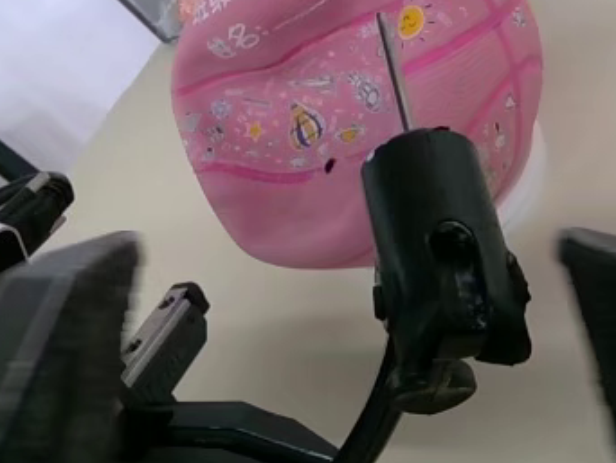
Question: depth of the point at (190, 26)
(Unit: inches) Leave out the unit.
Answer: 12.8

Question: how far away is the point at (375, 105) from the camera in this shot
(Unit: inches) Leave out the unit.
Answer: 11.5

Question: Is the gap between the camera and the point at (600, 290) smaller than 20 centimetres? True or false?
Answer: true

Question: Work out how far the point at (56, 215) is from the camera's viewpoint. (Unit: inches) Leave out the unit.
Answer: 8.0

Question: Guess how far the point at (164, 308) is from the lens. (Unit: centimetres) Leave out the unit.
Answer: 22.6

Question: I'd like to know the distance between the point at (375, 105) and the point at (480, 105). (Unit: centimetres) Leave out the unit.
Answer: 5.1

